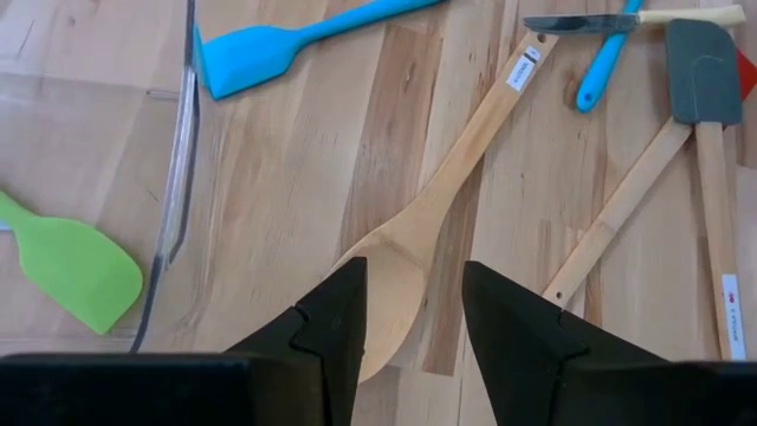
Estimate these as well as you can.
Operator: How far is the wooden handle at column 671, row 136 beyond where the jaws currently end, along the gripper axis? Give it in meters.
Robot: 0.210
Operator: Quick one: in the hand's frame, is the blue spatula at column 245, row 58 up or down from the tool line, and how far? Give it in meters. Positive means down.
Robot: -0.067
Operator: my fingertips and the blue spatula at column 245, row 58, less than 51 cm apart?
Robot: yes
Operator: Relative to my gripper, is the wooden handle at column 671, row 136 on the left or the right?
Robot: right
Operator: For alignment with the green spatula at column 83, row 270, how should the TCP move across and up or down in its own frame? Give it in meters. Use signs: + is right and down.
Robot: (-0.173, 0.042)
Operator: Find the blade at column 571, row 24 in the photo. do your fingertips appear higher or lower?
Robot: lower
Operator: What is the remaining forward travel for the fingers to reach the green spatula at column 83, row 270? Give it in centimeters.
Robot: 8.7
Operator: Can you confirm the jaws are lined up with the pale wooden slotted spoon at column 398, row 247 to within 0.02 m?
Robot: no
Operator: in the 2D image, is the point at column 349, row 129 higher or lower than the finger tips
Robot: higher
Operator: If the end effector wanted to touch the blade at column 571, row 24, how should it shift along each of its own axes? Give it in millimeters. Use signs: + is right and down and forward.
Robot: (140, -96, 240)
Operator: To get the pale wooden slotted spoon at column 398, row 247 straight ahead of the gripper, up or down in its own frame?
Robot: down
